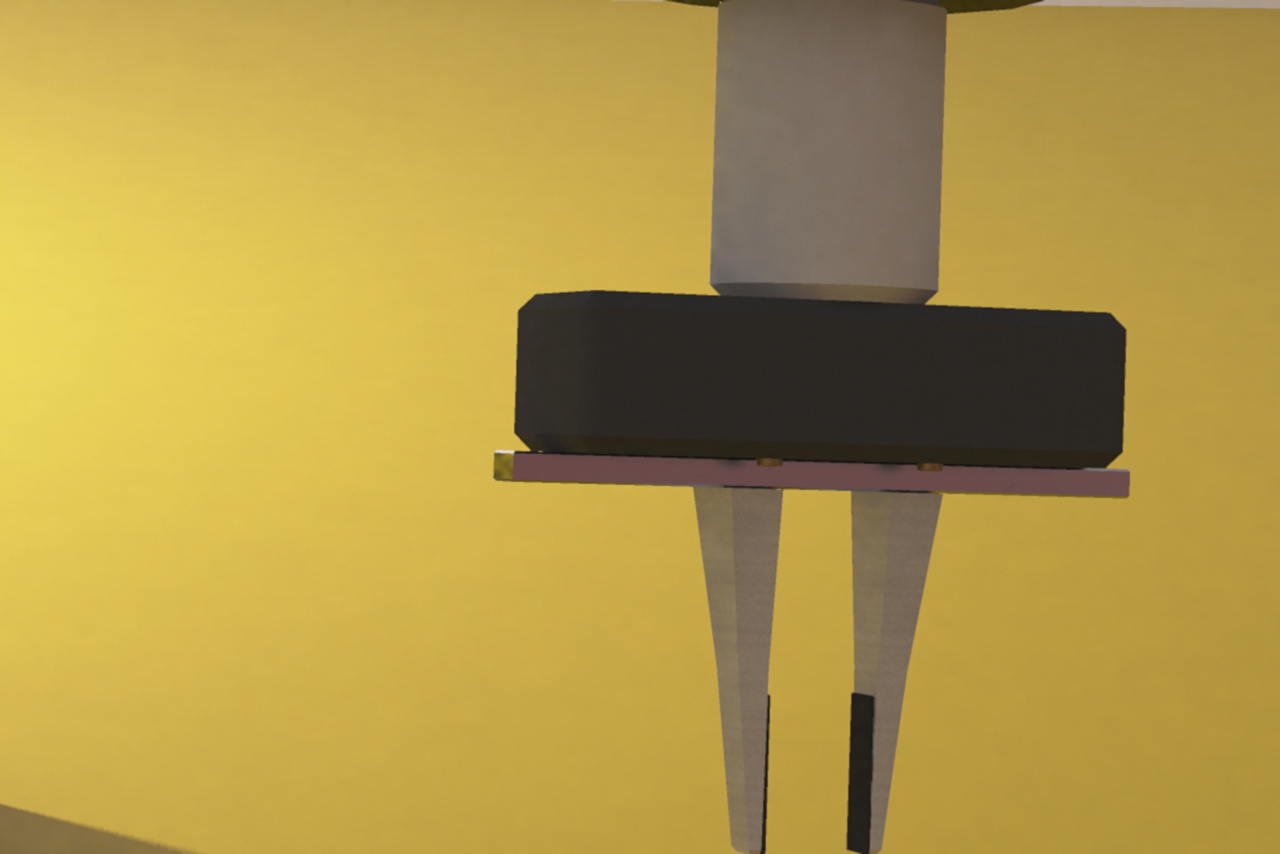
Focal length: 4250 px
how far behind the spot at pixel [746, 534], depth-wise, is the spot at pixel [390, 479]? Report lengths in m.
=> 1.75 metres
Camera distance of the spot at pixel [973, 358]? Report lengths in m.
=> 0.83 metres
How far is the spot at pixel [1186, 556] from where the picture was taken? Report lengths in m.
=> 2.46 metres
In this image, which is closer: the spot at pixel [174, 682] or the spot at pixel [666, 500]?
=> The spot at pixel [174, 682]
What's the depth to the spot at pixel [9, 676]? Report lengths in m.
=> 2.15 metres
